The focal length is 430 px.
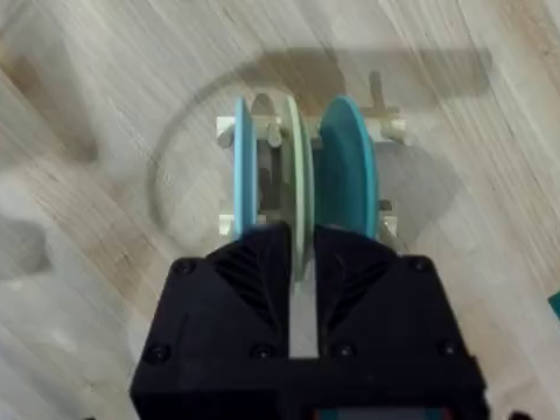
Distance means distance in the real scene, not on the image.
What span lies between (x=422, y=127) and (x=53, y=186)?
26.5 cm

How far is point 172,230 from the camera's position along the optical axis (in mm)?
320

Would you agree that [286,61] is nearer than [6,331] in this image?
Yes

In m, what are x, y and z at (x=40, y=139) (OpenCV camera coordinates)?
(-0.165, -0.049, 0.301)

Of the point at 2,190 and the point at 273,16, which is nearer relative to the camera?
the point at 273,16

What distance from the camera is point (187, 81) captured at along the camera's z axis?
289 mm

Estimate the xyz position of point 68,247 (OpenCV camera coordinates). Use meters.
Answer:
(-0.157, 0.028, 0.324)

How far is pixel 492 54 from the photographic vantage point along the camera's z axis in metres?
0.282

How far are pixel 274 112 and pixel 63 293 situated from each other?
21.2 centimetres

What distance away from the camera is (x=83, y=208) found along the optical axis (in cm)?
31.5

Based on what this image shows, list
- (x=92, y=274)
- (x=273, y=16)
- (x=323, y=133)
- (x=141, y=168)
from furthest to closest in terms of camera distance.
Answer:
(x=92, y=274), (x=141, y=168), (x=273, y=16), (x=323, y=133)

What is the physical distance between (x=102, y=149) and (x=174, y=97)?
0.209 ft

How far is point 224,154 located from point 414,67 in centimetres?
14.4

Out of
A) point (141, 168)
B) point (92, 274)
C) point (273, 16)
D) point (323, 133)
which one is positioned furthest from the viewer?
point (92, 274)

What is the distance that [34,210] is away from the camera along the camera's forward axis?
1.035ft

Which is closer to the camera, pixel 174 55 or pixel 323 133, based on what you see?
pixel 323 133

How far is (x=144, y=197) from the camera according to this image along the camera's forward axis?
1.025 feet

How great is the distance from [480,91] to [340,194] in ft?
0.492

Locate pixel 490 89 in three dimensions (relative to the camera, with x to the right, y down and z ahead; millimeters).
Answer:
(146, -84, 288)

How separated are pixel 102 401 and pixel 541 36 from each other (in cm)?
43.4

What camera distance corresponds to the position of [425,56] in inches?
11.12

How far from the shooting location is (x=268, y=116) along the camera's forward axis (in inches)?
11.30

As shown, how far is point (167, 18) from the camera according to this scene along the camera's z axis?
278mm
